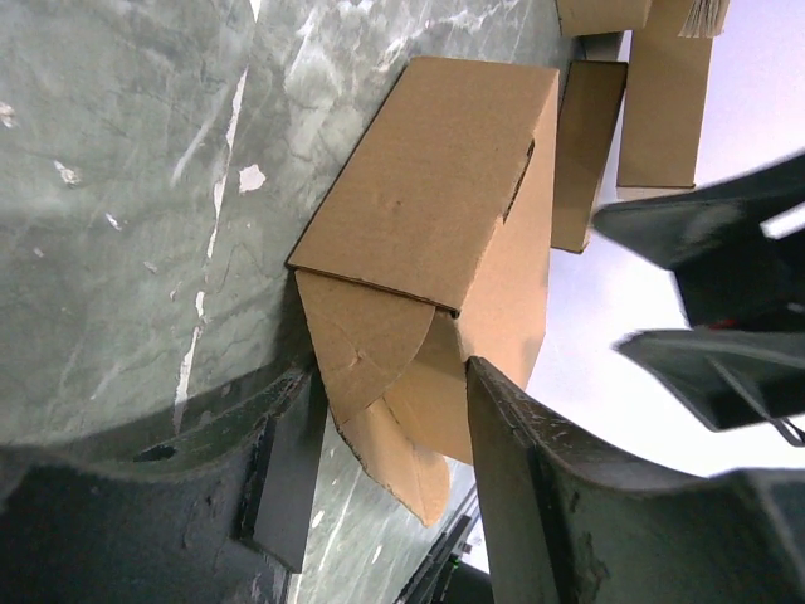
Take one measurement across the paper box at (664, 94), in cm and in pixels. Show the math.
Physical size: about 6.0 cm
Edges: (627, 90), (704, 99)
Apparent size = sqrt((704 - 627)^2 + (99 - 90)^2) = 78 px
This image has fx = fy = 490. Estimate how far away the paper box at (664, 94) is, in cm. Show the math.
Distance = focal length * physical size / apparent size = 490 * 6.0 / 78 = 37.7 cm
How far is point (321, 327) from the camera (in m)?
0.129
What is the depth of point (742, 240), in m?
0.251
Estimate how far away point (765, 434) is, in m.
0.608
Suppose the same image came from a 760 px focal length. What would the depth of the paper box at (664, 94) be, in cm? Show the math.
Distance = focal length * physical size / apparent size = 760 * 6.0 / 78 = 58.5 cm
